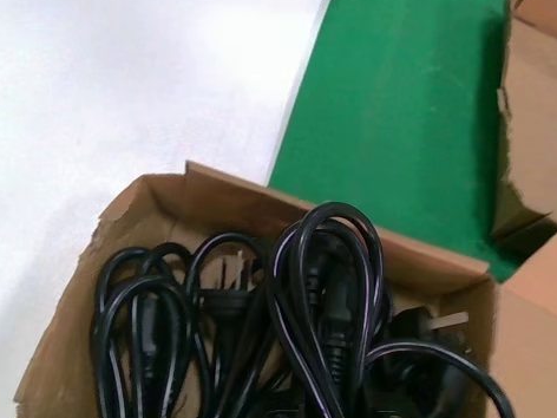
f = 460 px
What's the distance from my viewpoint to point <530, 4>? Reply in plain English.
Relative to the camera, point <530, 4> sits at a depth of 16.2 inches.
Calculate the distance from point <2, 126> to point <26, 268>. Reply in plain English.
Measured in 3D, the distance from point <2, 126> to point <26, 268> is 3.6 inches.
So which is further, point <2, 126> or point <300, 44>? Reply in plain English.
Comparing how far point <2, 126> and point <300, 44> are from the camera, the farther is point <300, 44>.
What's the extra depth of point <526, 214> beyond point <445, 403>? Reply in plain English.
The camera's distance to point <526, 214> is greater than its distance to point <445, 403> by 2.4 inches.
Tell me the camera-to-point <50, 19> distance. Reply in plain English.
Point <50, 19> lies at roughly 12.8 inches from the camera.
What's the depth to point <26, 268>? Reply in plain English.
Point <26, 268> sits 10.2 inches from the camera.
